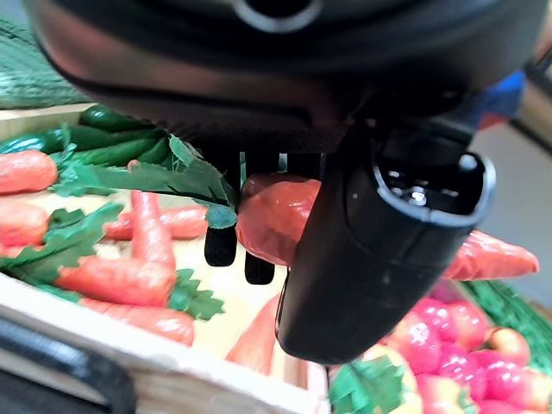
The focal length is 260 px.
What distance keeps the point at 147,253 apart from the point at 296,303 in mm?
208

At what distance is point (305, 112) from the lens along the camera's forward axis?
0.055 meters

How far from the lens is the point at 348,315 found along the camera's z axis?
68 millimetres

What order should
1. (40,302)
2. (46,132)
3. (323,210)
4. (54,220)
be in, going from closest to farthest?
1. (323,210)
2. (40,302)
3. (54,220)
4. (46,132)

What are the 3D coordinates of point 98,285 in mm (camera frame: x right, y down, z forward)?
(-142, 50, 193)

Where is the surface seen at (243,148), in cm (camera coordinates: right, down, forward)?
(-1.6, -2.3, 8.8)

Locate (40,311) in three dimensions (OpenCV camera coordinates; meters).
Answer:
(-0.147, 0.055, 0.151)

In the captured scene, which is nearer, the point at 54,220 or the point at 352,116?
the point at 352,116

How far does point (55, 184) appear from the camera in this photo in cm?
27.6

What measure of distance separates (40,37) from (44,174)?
0.987 feet

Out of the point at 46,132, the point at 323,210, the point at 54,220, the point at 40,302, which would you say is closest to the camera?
the point at 323,210

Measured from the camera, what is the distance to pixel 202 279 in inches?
10.52

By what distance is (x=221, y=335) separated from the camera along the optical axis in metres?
0.228

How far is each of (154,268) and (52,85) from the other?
1.080 ft

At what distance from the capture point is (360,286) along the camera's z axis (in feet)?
0.201

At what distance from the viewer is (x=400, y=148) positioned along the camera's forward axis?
53mm

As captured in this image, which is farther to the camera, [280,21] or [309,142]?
[309,142]

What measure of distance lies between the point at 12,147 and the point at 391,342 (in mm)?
448

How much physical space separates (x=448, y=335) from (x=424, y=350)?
122mm

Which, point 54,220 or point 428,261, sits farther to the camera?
point 54,220

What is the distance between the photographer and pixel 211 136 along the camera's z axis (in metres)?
0.073

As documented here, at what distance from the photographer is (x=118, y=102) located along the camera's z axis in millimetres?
53

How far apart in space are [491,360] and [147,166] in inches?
16.89
